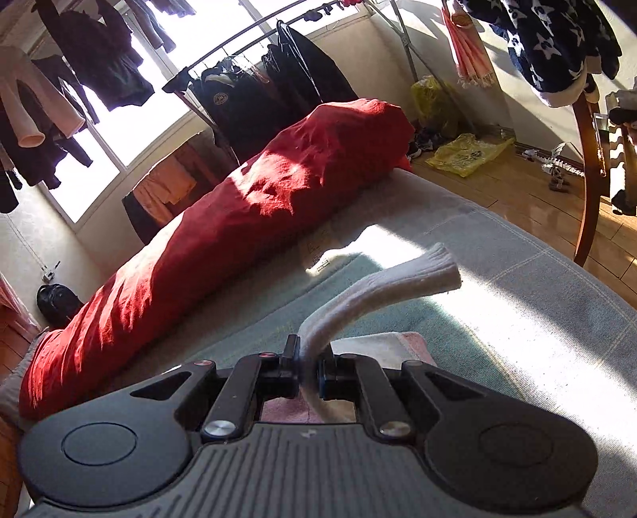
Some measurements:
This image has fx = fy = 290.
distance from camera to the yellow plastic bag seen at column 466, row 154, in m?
1.45 meters
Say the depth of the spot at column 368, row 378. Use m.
0.08 meters
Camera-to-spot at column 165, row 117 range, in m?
1.91 meters
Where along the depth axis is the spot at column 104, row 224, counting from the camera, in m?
2.14 meters
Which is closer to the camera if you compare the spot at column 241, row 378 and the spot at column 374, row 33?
The spot at column 241, row 378
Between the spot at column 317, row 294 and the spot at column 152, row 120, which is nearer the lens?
The spot at column 317, row 294
